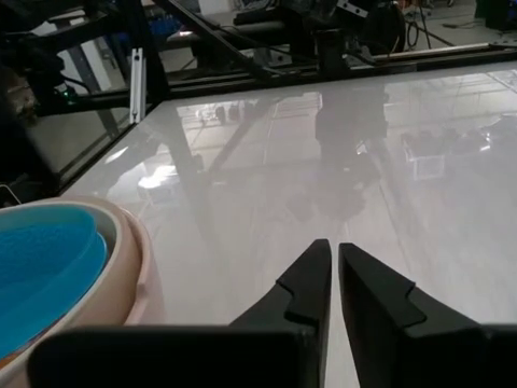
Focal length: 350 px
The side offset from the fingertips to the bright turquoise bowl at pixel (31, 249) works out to 16.8cm to the left.
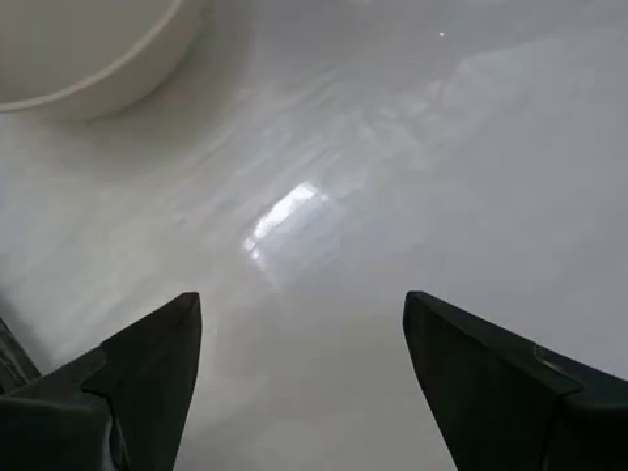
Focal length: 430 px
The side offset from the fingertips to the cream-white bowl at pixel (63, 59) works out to 12.5cm to the left.
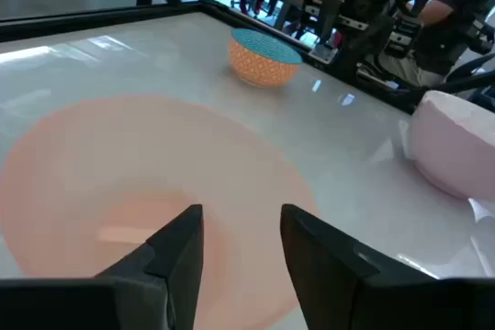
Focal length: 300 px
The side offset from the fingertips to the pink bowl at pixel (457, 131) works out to 28.5cm to the right.
